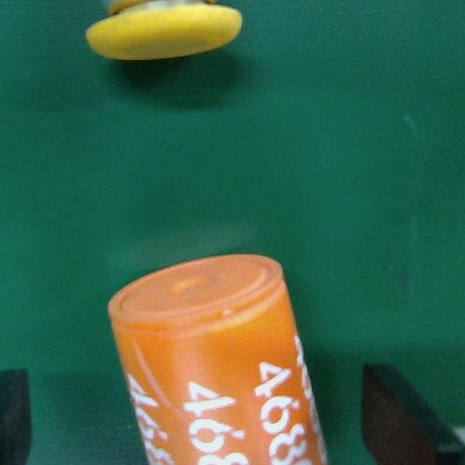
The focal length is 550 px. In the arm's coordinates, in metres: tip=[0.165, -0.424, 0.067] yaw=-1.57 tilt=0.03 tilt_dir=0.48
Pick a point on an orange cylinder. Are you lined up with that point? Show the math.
Orange cylinder: pixel (208, 344)
Spot straight below the gripper: (192, 379)
Offset right in the picture: about 0.002 m
Offset up in the picture: about 0.025 m
Picture right, in the arm's axes = (cos(yaw), sin(yaw)) = (cos(-1.57), sin(-1.57)) = (0.001, -1.000)
Picture up, in the arm's axes = (-sin(yaw), cos(yaw)) = (1.000, 0.001)
Move = offset right * picture right + offset up * picture up = 0.002 * (0.001, -1.000) + 0.025 * (1.000, 0.001) = (0.025, -0.002) m
Target = tip + move = (0.165, -0.424) + (0.025, -0.002) = (0.190, -0.426) m
Length of the move = sqrt(0.025^2 + (-0.002)^2) = 0.025 m
Lined up (within 0.02 m)? 0.025 >= 0.02, so no
